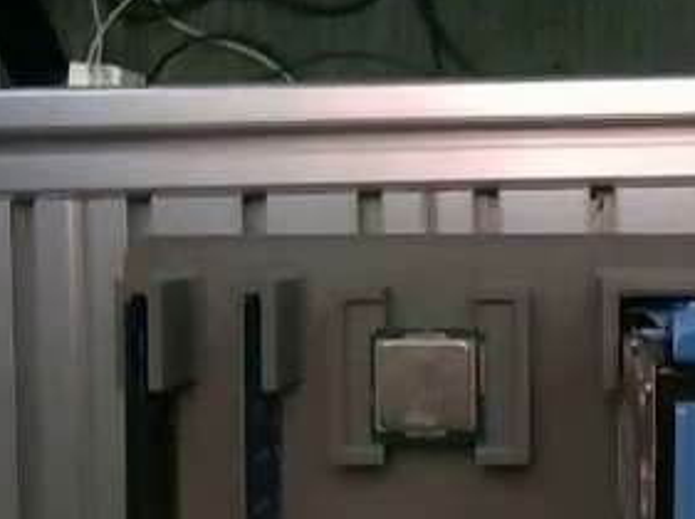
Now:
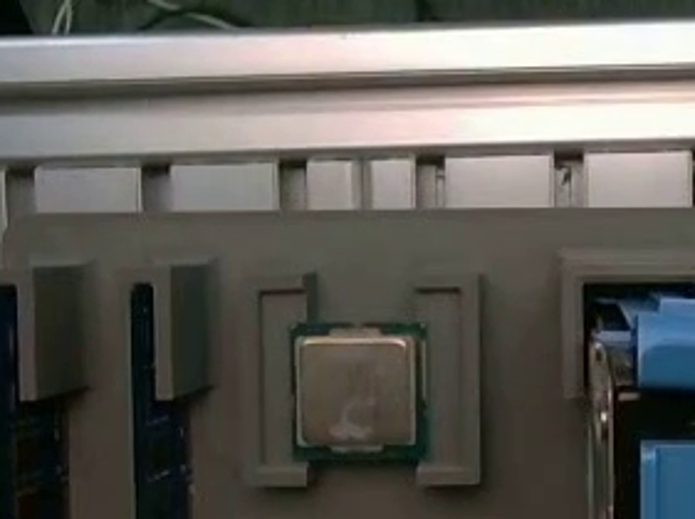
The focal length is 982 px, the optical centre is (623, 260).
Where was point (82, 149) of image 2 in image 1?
[192, 181]
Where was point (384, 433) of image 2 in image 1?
[449, 421]
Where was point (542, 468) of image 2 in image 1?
[580, 451]
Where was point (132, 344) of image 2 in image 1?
[244, 344]
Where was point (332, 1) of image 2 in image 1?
[352, 28]
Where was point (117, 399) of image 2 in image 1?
[221, 391]
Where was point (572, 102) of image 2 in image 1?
[605, 144]
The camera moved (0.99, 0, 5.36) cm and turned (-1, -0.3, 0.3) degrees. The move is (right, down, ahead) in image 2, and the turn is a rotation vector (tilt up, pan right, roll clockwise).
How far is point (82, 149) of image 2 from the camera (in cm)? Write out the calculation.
Same point in image 1: (192, 181)
Lens distortion: small
With the camera's turn undone = (192, 181) rotated by (1, 0.3, -0.3) degrees = (197, 166)
Shift in x = 197 − 82 = 115 px
Pixels from centre = 197 − 623 = -426 px
Depth = (focal length × move right − pixels from centre × move ahead) ÷ shift = (982 × 0.99 − (-426) × 5.36) ÷ 115 = (972.18 − (-2283.36)) ÷ 115 = 3255.54 ÷ 115 = 28.3 cm
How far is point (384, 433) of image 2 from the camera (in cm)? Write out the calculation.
Same point in image 1: (449, 421)
Lens distortion: small
With the camera's turn undone = (449, 421) rotated by (1, 0.3, -0.3) degrees = (456, 404)
Shift in x = 456 − 384 = 72 px
Pixels from centre = 456 − 623 = -167 px
Depth = (focal length × move right − pixels from centre × move ahead) ÷ shift = (982 × 0.99 − (-167) × 5.36) ÷ 72 = (972.18 − (-895.12)) ÷ 72 = 1867.3 ÷ 72 = 25.9 cm
